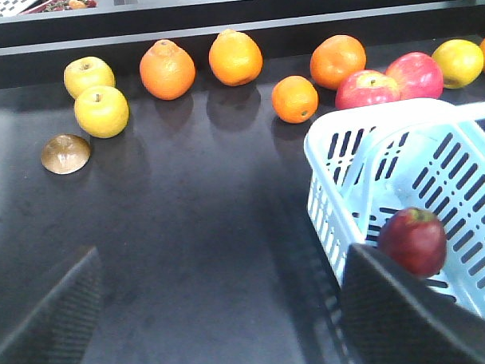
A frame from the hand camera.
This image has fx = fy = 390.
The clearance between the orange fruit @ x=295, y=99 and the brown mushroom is 292 mm.
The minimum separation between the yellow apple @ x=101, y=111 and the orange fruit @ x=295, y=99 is 228 mm.
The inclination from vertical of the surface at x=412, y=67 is 64°.
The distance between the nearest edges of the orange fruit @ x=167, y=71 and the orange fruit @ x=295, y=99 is 138 mm.
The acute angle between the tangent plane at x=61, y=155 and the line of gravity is 63°.
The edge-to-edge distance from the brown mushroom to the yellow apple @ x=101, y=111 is 11 mm.
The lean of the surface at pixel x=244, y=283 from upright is 90°.
